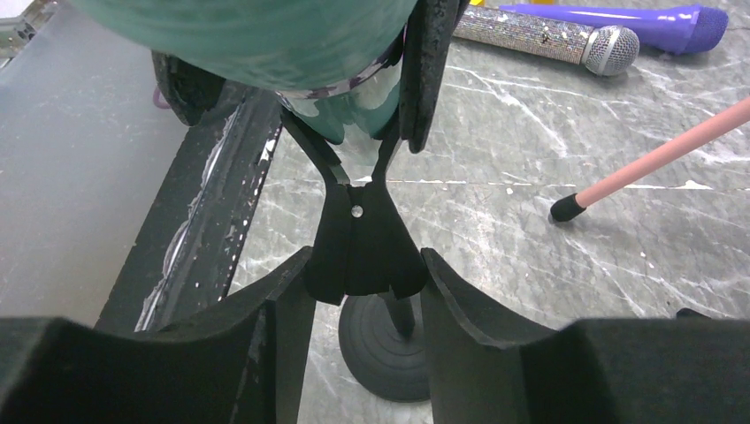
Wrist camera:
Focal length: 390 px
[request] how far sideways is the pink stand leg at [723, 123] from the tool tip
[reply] Roughly 223mm to the right for the pink stand leg at [723, 123].
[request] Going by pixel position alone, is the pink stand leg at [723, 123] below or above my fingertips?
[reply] The pink stand leg at [723, 123] appears above the fingertips in the frame.
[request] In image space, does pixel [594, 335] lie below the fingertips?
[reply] Yes.
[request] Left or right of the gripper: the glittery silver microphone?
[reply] It's right for the glittery silver microphone.
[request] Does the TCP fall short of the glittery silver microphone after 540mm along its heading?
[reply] no
